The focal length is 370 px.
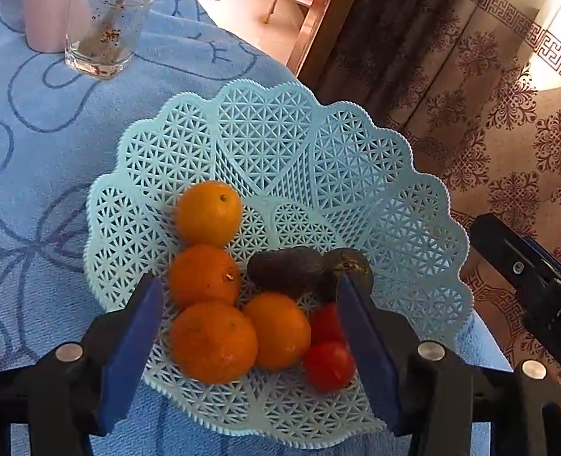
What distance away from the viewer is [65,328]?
6.37 inches

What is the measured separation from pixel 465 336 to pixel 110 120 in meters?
0.299

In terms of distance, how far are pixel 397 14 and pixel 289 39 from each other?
171.9 centimetres

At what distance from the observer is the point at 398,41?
0.884 m

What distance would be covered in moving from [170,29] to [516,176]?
0.653 meters

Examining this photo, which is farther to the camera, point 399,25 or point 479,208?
point 399,25

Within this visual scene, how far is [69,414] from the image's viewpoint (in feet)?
0.186

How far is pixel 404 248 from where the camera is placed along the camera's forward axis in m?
0.238

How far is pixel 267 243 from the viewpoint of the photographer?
0.234 meters

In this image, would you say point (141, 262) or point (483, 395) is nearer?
point (483, 395)

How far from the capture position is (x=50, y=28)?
24.3 cm

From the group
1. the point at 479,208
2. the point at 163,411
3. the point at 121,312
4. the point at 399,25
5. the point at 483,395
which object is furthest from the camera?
the point at 399,25

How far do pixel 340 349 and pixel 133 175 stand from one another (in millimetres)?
142

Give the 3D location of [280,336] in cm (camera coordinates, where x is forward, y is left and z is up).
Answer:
(17.5, 0.0, -5.3)

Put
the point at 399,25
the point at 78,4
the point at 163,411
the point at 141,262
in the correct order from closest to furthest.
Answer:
the point at 163,411, the point at 141,262, the point at 78,4, the point at 399,25

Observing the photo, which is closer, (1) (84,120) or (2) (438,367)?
(2) (438,367)

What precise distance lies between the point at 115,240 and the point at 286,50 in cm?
236.4

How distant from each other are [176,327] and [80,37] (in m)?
0.247

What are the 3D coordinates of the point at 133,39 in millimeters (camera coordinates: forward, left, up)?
(264, 123, 157)

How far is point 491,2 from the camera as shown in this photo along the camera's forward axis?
0.571 m

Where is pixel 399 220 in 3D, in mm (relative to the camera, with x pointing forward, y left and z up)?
(244, -81, 4)

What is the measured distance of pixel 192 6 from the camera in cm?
38.1

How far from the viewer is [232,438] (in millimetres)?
165
